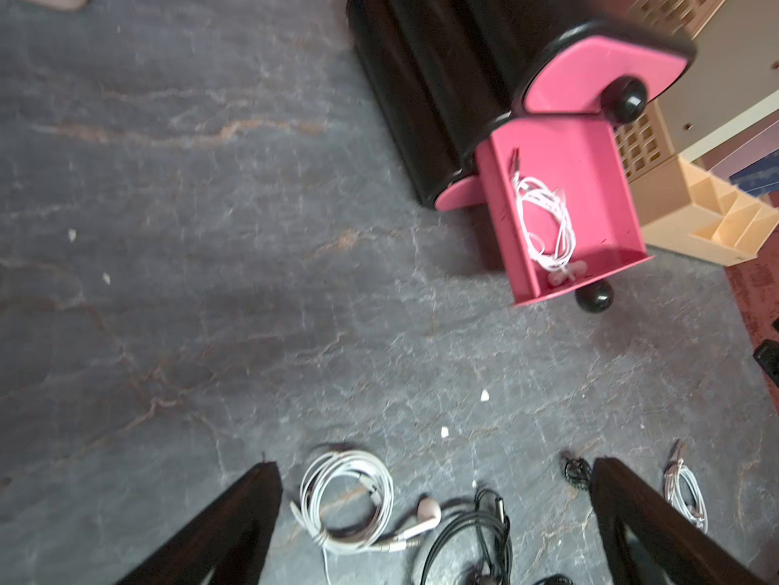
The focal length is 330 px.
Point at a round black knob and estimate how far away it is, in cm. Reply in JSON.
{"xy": [623, 100], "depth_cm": 22.5}
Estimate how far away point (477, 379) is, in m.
0.286
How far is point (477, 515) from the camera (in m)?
0.234
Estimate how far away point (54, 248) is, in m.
0.180
